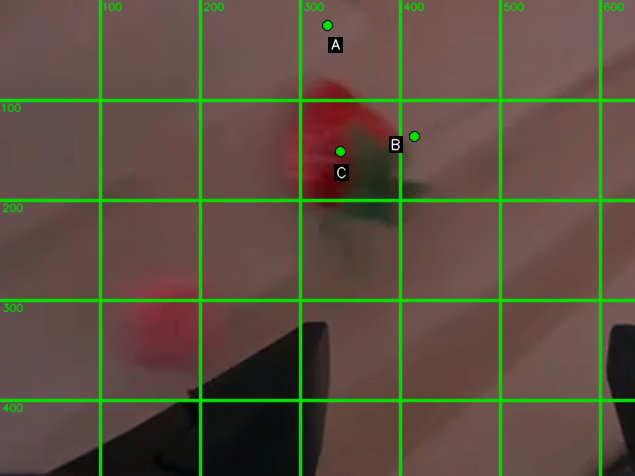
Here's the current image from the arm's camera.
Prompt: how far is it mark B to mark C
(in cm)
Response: 2.7

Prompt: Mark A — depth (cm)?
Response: 19.4

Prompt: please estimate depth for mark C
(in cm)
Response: 19.6

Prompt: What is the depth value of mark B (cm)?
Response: 20.3

